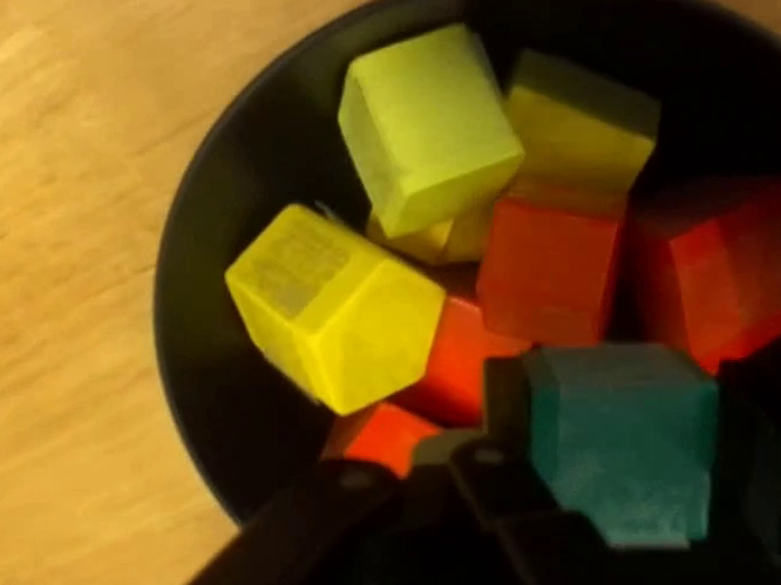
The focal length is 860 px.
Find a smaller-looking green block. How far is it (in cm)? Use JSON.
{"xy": [623, 424], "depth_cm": 15.1}
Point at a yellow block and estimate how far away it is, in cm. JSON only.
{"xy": [337, 305], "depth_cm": 19.1}
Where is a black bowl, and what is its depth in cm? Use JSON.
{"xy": [759, 114], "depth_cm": 19.4}
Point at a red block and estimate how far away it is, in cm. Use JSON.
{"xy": [717, 240], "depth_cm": 19.7}
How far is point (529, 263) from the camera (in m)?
0.20
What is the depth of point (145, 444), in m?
0.29
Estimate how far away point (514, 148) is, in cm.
18.5
